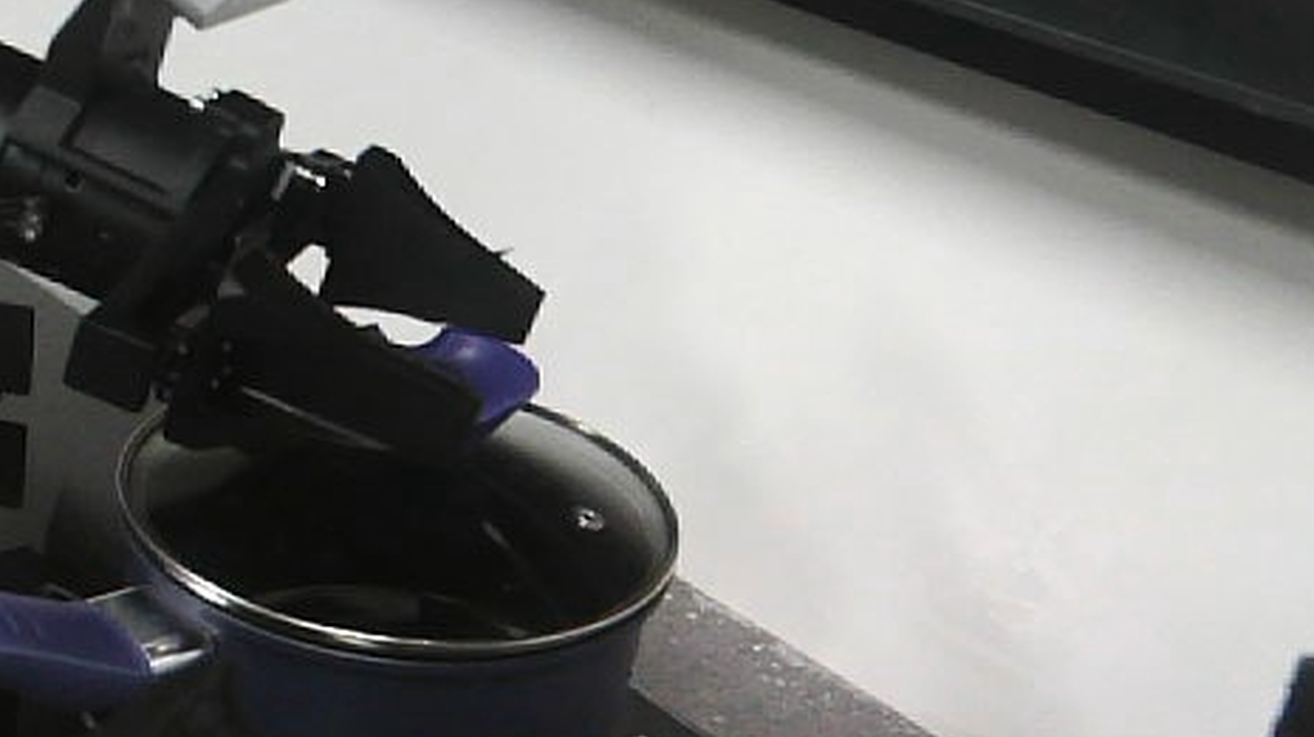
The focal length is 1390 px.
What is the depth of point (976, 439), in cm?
60.9
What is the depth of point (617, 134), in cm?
69.7
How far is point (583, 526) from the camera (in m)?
0.446
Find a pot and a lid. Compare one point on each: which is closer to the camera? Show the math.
Pot: at (419, 628), depth ≈ 38.1 cm
Lid: at (527, 546), depth ≈ 43.3 cm
Comparison: 38.1 < 43.3
Closer: pot
